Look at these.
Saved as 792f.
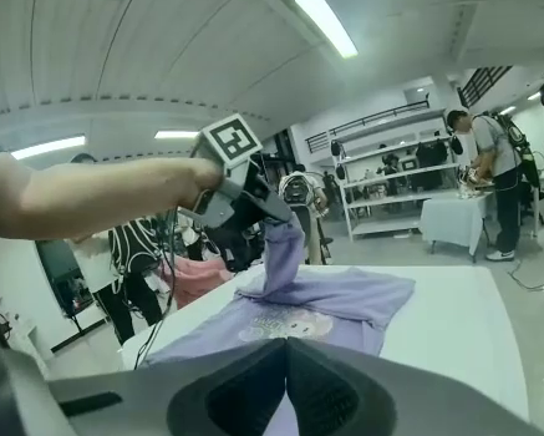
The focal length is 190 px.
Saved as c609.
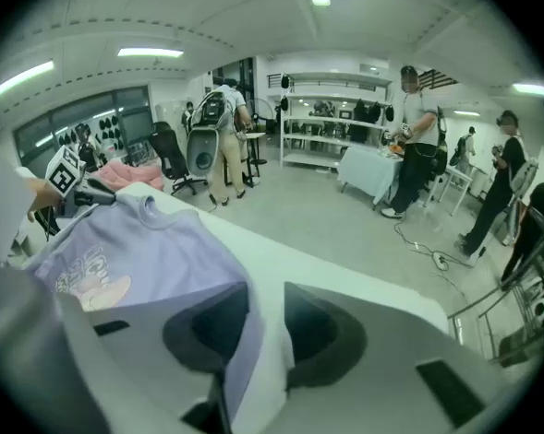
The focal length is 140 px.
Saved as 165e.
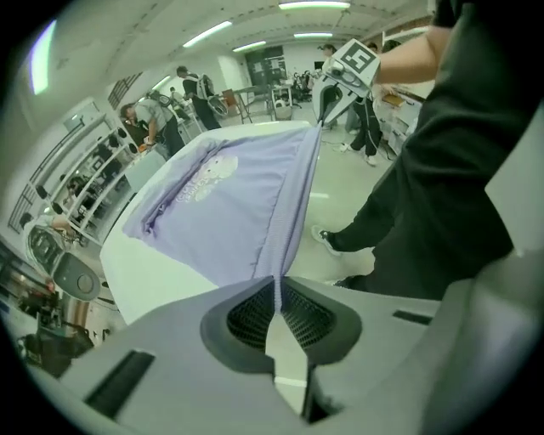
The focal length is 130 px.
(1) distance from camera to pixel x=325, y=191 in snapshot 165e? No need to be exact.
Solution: about 127 cm
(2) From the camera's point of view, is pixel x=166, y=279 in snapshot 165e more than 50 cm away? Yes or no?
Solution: no
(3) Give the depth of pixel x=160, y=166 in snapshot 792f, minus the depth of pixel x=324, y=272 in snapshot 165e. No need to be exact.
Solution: -59 cm
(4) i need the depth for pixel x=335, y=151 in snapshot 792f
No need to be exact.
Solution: about 303 cm
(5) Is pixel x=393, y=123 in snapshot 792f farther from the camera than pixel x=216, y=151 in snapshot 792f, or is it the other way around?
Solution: pixel x=393, y=123 in snapshot 792f
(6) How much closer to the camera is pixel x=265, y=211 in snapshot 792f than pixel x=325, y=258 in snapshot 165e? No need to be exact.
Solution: 59 cm
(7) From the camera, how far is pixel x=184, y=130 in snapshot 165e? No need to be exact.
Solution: about 283 cm
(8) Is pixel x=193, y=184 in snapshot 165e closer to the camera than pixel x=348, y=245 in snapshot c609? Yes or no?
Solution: yes
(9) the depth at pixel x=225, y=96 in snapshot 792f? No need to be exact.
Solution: about 273 cm
